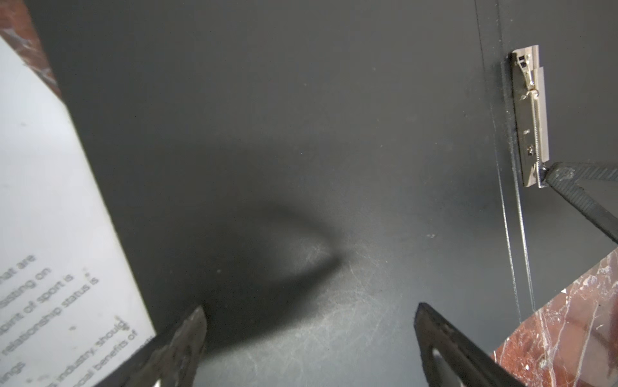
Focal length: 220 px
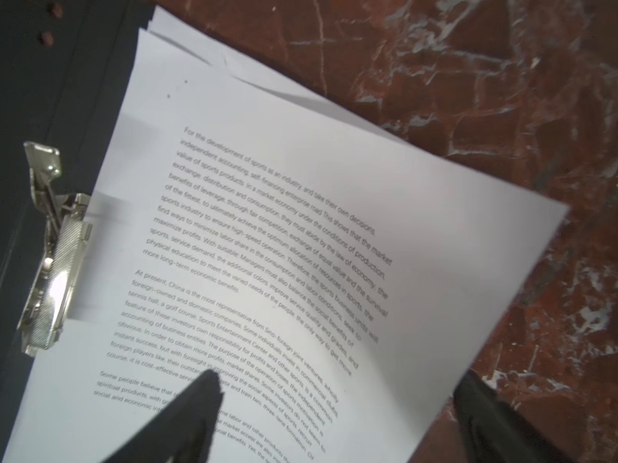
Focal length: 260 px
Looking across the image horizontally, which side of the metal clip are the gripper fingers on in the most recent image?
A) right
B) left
A) right
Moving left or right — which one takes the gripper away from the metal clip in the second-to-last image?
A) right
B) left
B) left
